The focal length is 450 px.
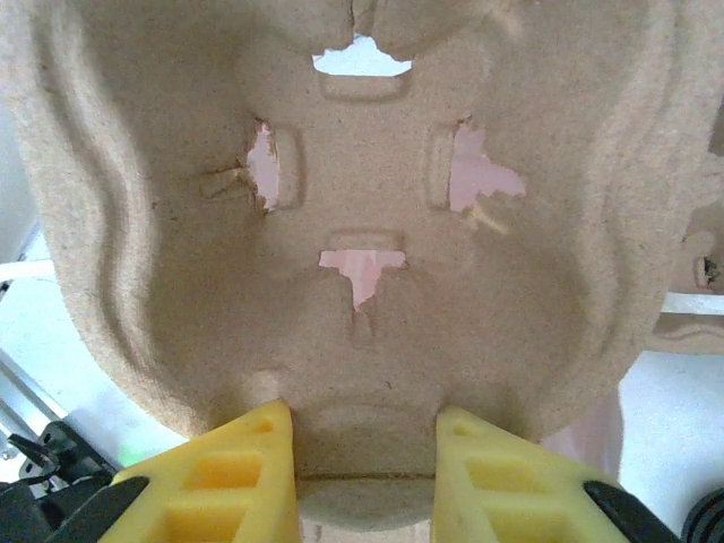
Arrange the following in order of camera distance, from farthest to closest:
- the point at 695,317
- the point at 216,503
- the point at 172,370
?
1. the point at 695,317
2. the point at 172,370
3. the point at 216,503

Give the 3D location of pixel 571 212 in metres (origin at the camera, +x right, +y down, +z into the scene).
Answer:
(0.037, -0.010, 0.077)

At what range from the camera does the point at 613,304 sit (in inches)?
3.07

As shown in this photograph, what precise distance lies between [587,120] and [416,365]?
5.4 cm

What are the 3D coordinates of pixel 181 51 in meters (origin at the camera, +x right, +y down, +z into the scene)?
(-0.031, -0.039, 0.078)

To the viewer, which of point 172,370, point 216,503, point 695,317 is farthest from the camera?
point 695,317

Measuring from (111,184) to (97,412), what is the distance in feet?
1.52

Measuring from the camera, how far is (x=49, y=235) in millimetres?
72

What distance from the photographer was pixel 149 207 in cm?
7.4

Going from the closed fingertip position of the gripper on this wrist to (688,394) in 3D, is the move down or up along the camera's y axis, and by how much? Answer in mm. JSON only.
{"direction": "down", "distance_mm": 56}

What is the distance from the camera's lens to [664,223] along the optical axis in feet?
0.23

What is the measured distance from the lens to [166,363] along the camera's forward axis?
8.3cm

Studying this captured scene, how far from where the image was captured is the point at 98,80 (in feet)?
0.22

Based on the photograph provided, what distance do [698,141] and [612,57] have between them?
1.8 cm

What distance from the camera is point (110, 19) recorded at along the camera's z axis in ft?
0.22

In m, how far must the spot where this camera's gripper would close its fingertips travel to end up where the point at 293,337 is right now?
0.03

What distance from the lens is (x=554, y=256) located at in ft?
0.27

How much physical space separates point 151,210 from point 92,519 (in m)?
0.04

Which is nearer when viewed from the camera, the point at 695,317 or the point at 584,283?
the point at 584,283

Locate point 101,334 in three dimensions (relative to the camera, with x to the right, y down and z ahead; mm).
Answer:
(-46, 11, 78)

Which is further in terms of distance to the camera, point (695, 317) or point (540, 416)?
point (695, 317)

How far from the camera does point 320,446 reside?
0.09 meters

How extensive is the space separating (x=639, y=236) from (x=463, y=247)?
0.04 m

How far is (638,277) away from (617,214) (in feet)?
0.04

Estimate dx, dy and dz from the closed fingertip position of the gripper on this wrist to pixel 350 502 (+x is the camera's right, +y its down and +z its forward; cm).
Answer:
(-0.3, 1.2, -0.8)

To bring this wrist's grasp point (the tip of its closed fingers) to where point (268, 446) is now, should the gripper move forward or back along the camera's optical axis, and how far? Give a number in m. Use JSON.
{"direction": "back", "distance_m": 0.020}

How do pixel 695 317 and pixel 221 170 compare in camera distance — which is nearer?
pixel 221 170
